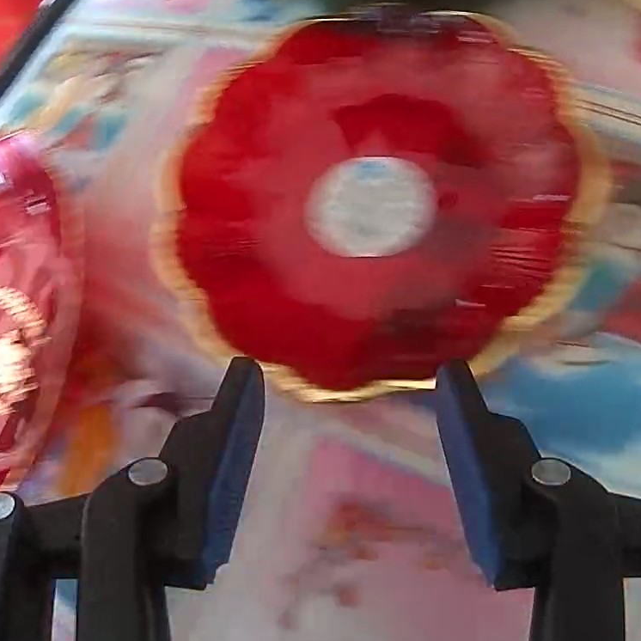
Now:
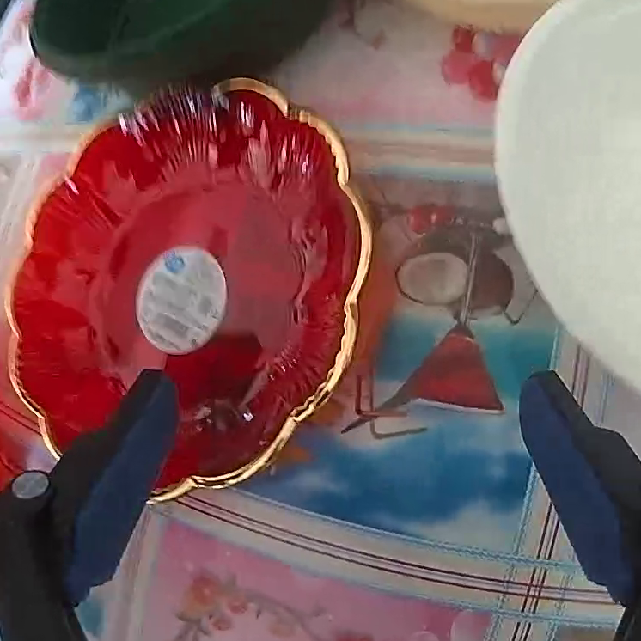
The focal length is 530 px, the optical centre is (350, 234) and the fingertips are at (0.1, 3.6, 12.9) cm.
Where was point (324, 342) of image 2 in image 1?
[539, 266]
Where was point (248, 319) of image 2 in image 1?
[450, 234]
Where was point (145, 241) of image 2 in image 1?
[337, 143]
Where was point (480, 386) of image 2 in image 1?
out of view
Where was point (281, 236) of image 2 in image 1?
[494, 161]
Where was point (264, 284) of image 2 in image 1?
[471, 203]
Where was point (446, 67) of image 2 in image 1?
[637, 48]
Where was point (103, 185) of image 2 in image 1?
[298, 80]
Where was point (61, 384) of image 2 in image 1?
[226, 268]
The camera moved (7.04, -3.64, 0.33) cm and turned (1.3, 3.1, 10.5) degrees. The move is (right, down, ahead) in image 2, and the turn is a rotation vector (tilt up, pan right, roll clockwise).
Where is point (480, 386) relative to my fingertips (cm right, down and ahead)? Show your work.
Match in image 1: out of view, so can't triangulate
Depth by eye ~ 18.5 cm
Right of the camera ~ 4.8 cm
Down from the camera ~ 5.6 cm
From the fingertips = (right, down, depth) - fingertips = (4.8, 5.6, 18.5) - (0.1, 3.6, 12.9) = (4.7, 2.0, 5.6) cm
Would closing now pinch that exact spot? no
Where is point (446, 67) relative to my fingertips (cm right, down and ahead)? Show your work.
Match in image 1: (637, 48)
Lens distortion: too large to triangulate
Depth by eye ~ 24.0 cm
Right of the camera ~ 4.6 cm
Down from the camera ~ -7.9 cm
From the fingertips = (right, down, depth) - fingertips = (4.6, -7.9, 24.0) - (0.1, 3.6, 12.9) = (4.5, -11.5, 11.1) cm
Would closing now pinch that exact spot? no
